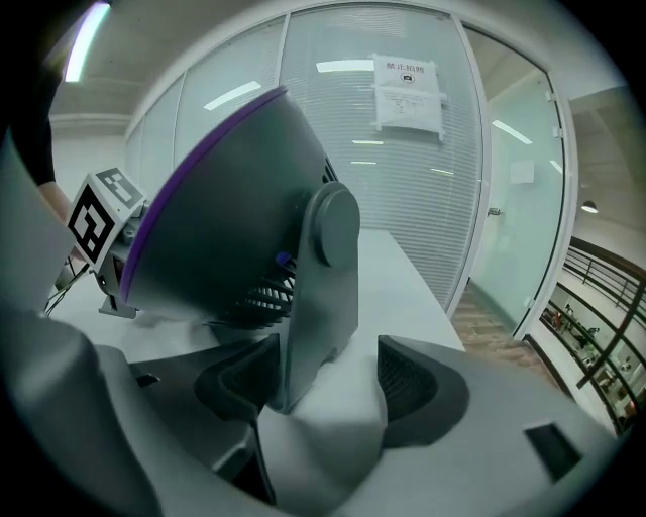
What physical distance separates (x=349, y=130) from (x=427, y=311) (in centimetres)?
81.6

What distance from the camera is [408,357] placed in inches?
2.38

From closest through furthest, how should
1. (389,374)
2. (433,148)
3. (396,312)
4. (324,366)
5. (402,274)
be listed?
1. (389,374)
2. (324,366)
3. (396,312)
4. (402,274)
5. (433,148)

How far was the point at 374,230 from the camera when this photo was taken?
0.74 meters

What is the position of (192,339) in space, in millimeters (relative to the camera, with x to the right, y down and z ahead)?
(-133, 78, 114)

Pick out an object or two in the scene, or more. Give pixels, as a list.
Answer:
- glass wall (444, 197)
- paper notice (408, 95)

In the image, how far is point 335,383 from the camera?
0.09 meters

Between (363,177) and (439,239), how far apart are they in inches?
19.65

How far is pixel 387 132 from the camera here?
0.56 m

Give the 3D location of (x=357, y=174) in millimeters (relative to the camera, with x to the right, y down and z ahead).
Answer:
(158, -424, 665)

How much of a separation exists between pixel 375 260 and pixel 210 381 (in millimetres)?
344

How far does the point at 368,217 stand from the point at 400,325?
0.66m

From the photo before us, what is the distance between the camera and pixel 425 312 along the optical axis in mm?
165

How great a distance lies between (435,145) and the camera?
0.52m

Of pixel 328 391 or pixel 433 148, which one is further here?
pixel 433 148

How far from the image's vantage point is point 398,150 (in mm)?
579

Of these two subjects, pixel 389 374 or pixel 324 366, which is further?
pixel 324 366

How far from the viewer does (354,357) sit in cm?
11.5
